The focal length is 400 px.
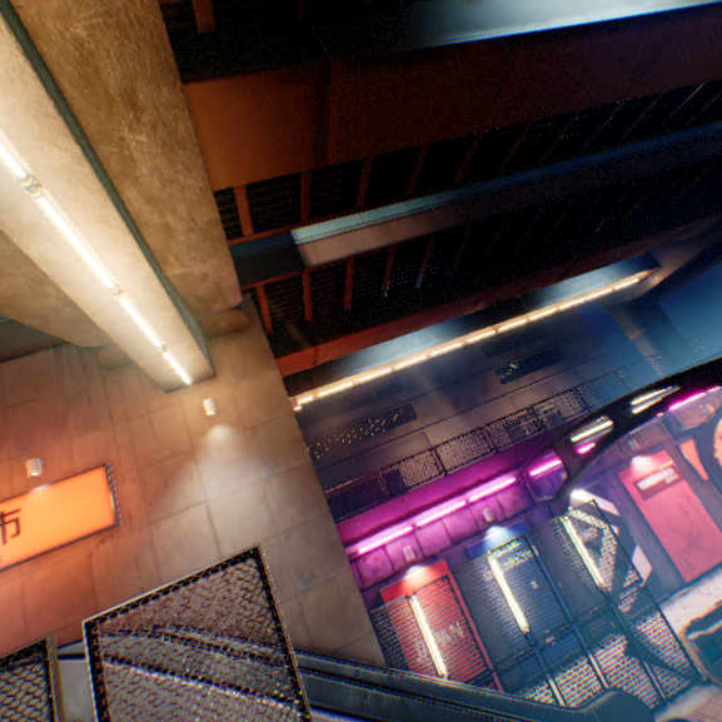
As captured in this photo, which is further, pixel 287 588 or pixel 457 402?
pixel 457 402

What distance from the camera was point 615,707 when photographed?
9.68 metres

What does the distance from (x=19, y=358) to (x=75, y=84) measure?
1022 cm

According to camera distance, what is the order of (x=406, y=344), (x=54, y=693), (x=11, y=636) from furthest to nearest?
1. (x=406, y=344)
2. (x=11, y=636)
3. (x=54, y=693)

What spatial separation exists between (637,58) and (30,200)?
1272cm

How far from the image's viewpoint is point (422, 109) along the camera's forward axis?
8.26 metres

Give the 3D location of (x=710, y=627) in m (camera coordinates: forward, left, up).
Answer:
(10.74, -9.08, -6.93)

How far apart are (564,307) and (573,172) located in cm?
1192

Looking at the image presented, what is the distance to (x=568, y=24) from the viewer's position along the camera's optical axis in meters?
7.95

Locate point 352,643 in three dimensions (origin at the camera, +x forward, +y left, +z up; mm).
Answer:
(9972, 223, -6974)

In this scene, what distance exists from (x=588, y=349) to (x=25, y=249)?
158 feet

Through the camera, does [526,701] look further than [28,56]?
Yes

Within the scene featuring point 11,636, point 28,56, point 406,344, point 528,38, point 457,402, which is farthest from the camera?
point 457,402

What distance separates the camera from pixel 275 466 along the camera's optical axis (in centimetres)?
1139

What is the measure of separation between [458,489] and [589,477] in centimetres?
563

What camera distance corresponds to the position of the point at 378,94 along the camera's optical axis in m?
7.55

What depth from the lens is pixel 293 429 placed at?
11.9 metres

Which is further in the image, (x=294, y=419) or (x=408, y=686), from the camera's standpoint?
(x=294, y=419)

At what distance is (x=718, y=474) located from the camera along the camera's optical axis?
15876 millimetres

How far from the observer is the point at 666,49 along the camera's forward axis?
960 cm

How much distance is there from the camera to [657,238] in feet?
73.3

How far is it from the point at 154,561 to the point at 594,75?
16.0m

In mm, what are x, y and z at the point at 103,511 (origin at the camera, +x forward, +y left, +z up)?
(10273, 6683, -3891)
